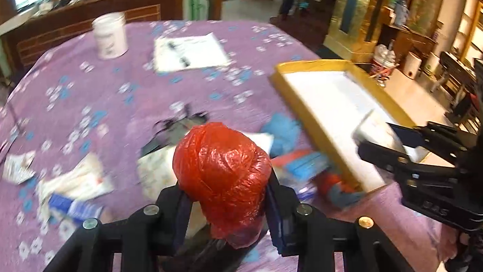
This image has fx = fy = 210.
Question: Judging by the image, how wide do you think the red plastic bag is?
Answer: 3.8 centimeters

